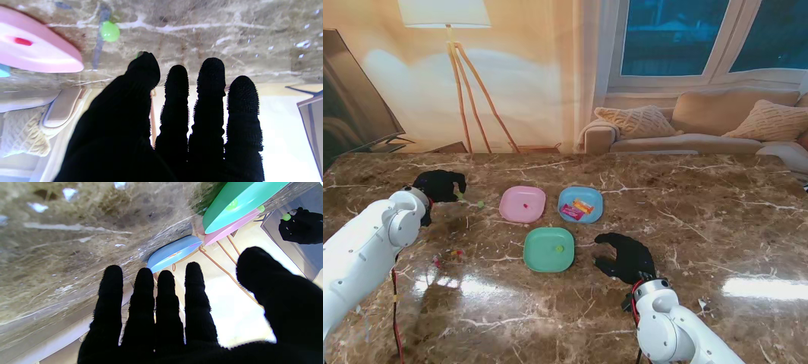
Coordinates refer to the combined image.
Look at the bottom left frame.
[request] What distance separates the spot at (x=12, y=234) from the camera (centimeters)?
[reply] 7.9 centimeters
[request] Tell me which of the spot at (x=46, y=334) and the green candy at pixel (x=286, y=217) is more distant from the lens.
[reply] the spot at (x=46, y=334)
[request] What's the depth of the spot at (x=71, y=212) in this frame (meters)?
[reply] 0.085 meters
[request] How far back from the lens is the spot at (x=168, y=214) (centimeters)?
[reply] 15.3 centimeters
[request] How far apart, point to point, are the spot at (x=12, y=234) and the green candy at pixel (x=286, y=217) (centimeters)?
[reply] 52.9 centimeters
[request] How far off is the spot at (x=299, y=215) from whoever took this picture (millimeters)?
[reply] 349 millimeters
